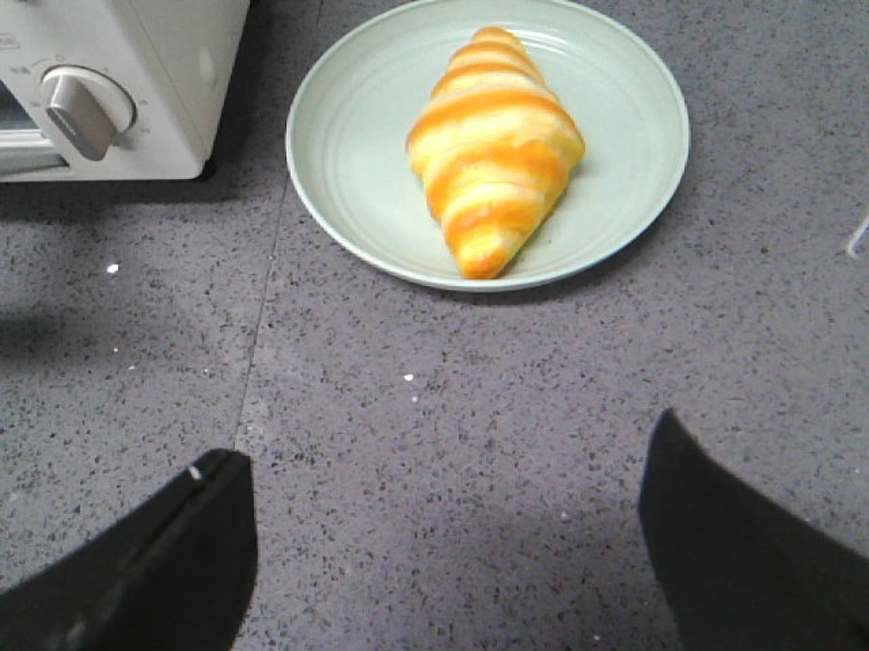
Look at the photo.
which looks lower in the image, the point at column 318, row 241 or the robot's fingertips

the robot's fingertips

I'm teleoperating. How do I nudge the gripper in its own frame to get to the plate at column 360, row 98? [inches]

2 inches left, 2 inches up and 11 inches forward

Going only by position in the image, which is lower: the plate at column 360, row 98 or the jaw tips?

the jaw tips

